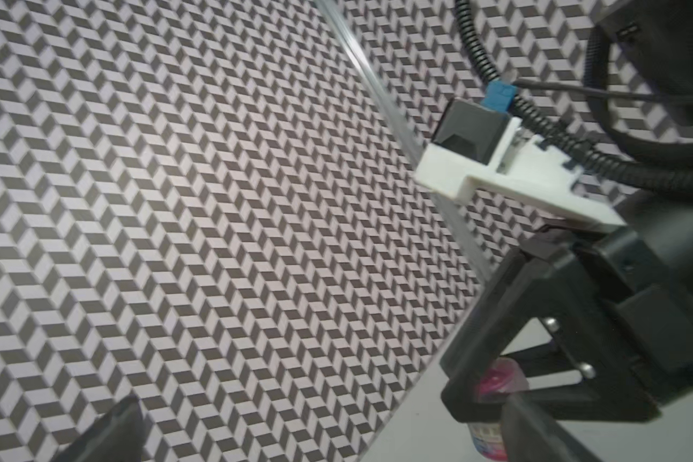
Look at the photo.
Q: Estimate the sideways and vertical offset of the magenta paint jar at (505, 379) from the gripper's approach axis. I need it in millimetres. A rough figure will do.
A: right 95 mm and down 62 mm
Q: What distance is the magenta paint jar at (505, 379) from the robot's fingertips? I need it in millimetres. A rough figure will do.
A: 127 mm
